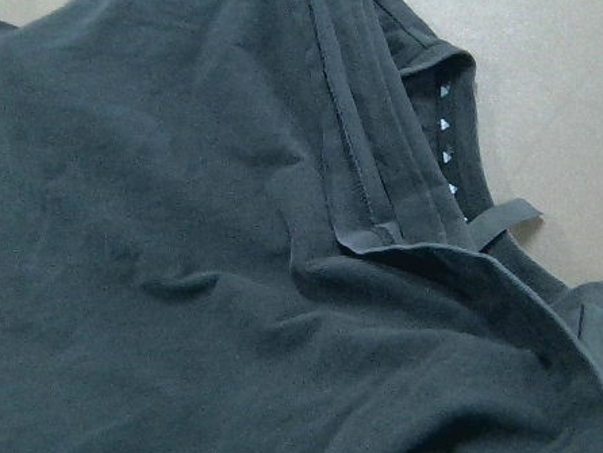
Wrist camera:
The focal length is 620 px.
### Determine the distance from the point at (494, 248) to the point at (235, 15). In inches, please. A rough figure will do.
8

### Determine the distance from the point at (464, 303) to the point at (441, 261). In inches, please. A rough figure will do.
1

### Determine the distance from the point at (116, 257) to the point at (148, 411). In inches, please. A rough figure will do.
4

